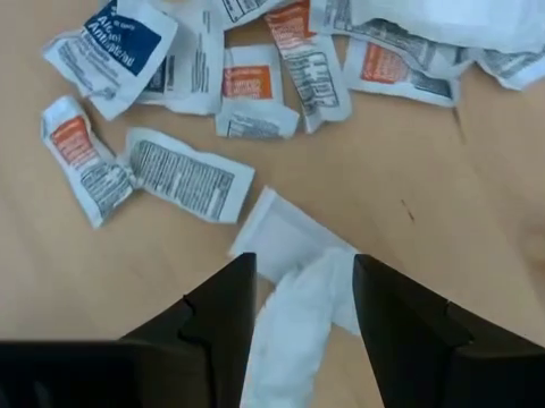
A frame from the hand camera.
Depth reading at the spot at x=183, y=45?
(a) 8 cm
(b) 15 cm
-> b
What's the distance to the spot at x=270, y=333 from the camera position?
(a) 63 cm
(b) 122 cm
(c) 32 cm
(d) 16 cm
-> d
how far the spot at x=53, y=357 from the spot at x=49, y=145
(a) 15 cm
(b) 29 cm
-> a
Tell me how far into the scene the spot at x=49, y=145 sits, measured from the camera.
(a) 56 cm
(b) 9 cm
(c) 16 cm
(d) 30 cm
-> c
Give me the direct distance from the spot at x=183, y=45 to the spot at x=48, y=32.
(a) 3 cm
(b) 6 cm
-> b
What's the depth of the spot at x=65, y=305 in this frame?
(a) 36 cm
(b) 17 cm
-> b
